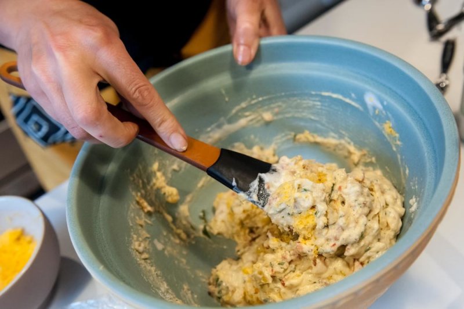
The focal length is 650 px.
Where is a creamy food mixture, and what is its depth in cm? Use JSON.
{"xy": [303, 230], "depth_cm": 51.3}
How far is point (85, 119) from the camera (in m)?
0.478
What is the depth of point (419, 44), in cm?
72.5
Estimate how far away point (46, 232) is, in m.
0.555
